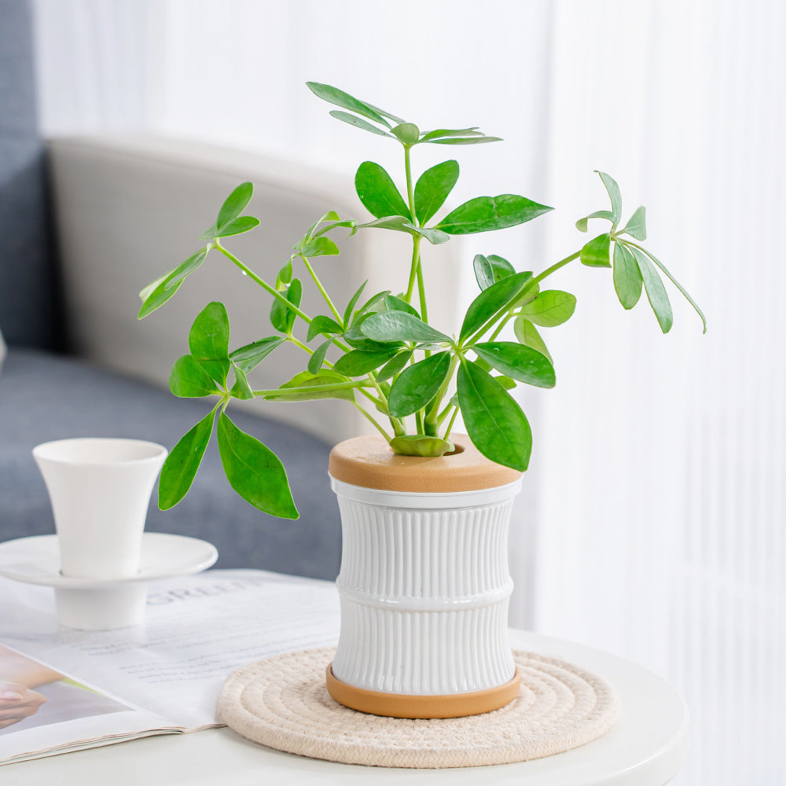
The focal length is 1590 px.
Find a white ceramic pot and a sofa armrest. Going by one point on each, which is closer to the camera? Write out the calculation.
White ceramic pot: pixel (424, 599), depth ≈ 80.1 cm
Sofa armrest: pixel (165, 228), depth ≈ 200.5 cm
Comparison: 80.1 < 200.5
Closer to the camera: white ceramic pot
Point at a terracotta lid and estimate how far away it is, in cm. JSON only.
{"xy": [415, 468], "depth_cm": 79.6}
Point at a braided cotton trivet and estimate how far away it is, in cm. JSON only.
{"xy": [404, 742], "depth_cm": 78.0}
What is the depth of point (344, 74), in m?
2.018
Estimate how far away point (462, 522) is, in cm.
80.1
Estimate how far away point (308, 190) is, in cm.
168.0
